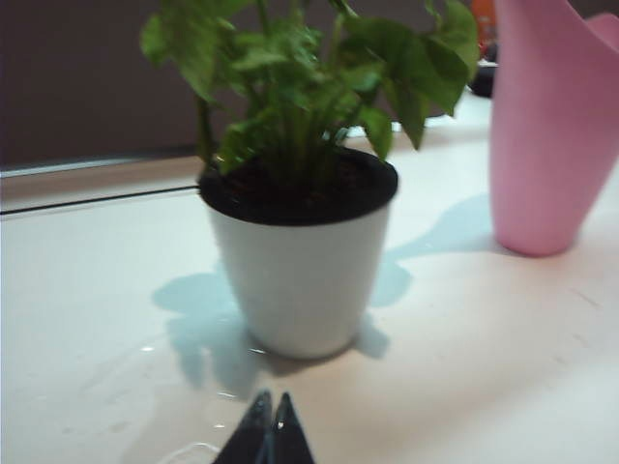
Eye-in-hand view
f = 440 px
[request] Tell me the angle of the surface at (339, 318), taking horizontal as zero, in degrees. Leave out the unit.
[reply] 80
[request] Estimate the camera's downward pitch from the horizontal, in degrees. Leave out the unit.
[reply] 29
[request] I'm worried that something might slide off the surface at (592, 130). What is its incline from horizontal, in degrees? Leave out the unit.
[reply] 78
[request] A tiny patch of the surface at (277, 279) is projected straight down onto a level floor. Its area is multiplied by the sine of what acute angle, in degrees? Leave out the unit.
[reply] 11
